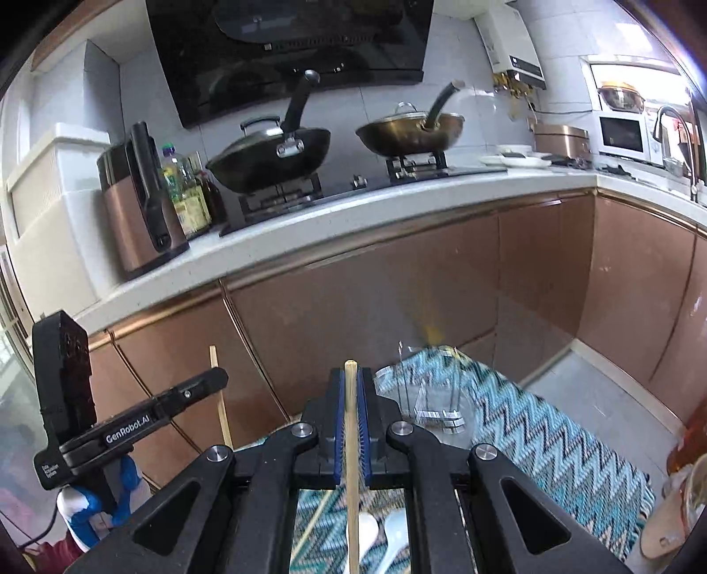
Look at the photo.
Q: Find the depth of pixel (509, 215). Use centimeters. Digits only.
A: 50.9
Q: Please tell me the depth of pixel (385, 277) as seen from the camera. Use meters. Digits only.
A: 0.479
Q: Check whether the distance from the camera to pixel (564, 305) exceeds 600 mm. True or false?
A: True
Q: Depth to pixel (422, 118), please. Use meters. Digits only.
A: 0.518
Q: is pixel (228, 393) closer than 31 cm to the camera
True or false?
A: False
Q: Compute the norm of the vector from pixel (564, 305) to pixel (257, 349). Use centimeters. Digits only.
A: 97.8
